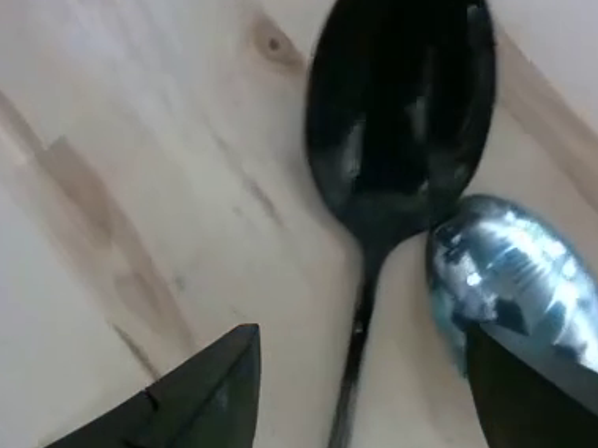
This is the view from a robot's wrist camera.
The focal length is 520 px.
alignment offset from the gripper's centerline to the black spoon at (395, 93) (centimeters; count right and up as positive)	(+0.6, +5.1)
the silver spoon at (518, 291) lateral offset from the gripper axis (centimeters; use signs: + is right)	+3.8
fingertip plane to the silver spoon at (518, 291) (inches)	1.0
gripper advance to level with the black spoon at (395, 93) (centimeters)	3.6
